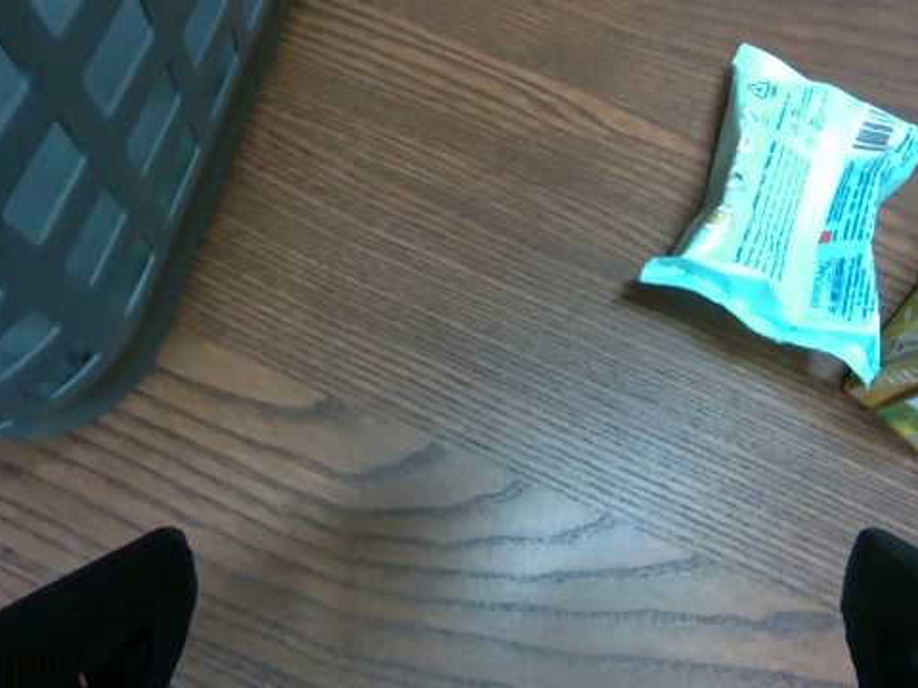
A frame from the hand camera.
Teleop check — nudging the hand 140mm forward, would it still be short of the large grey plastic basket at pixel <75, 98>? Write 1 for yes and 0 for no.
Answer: 0
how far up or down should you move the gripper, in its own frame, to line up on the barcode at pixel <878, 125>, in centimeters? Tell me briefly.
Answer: You'd move 4.4cm up.
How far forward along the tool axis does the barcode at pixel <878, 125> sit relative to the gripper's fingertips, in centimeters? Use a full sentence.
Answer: Moving straight along its axis, the tool tip reaches the level of the barcode at pixel <878, 125> after 18.3cm.
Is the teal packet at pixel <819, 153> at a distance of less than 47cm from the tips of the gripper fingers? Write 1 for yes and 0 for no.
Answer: 1
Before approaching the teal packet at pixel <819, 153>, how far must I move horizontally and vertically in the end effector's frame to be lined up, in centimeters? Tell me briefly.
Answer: It's 11.8cm right and 3.5cm up in the gripper's frame.
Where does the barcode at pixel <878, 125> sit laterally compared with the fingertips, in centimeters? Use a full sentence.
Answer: Seen from the wrist camera, the barcode at pixel <878, 125> is offset from the fingertips by 14.4cm right.
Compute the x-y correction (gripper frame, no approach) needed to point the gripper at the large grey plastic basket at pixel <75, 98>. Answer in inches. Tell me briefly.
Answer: Shift 3.4in left and 2.5in up.
